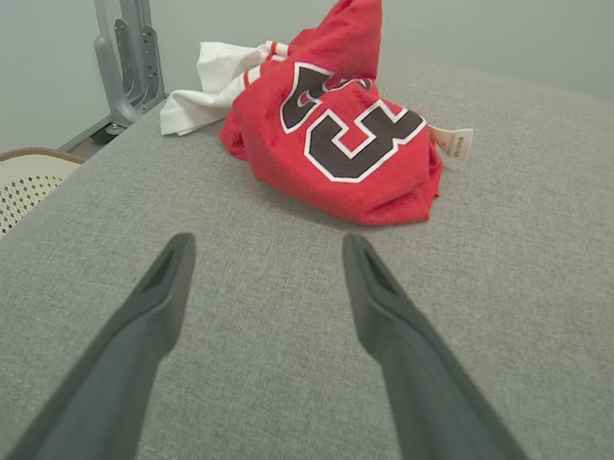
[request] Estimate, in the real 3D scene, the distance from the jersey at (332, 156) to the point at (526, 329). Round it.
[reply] About 13 cm
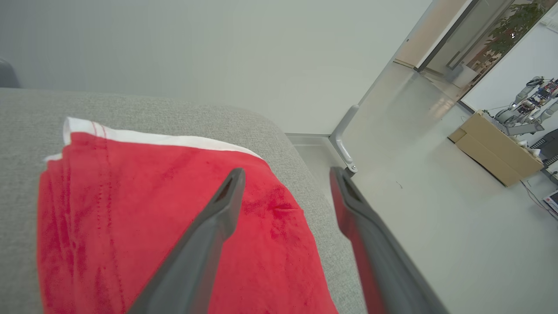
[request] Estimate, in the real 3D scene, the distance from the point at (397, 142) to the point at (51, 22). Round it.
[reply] About 170 cm
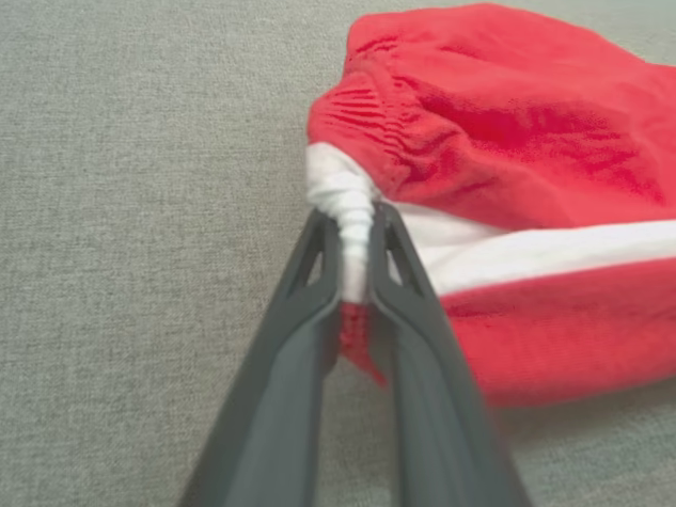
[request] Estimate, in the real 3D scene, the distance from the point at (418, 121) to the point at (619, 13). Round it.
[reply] About 39 cm
